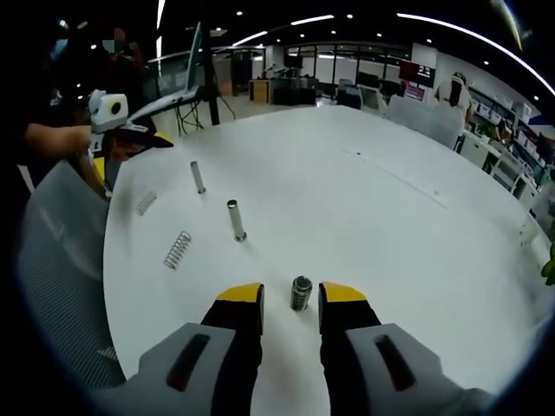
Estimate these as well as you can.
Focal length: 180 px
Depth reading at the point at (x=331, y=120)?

0.70 m

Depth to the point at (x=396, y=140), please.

0.56 m

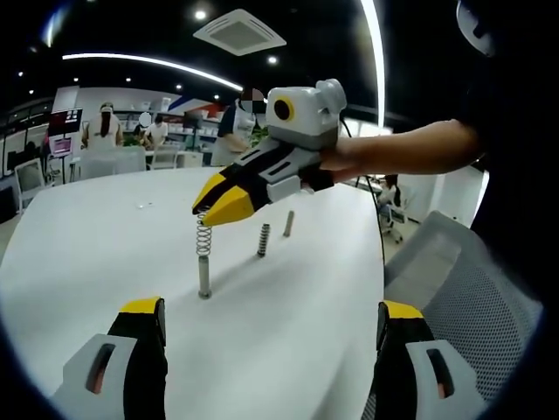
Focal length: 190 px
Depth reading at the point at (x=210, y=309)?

0.18 m

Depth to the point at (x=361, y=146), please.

0.20 m

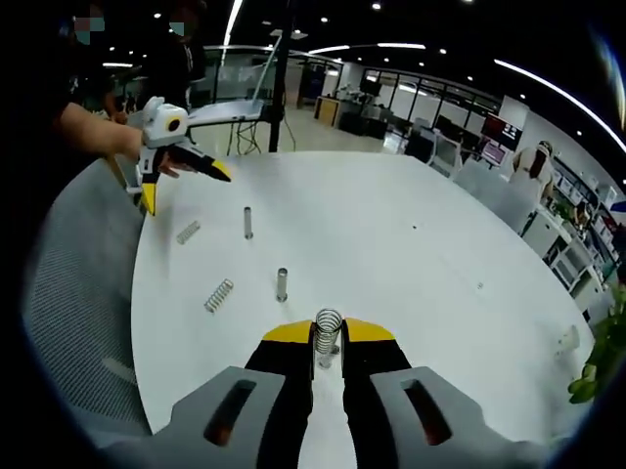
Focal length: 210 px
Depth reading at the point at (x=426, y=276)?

0.35 m

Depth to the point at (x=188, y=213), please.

0.36 m

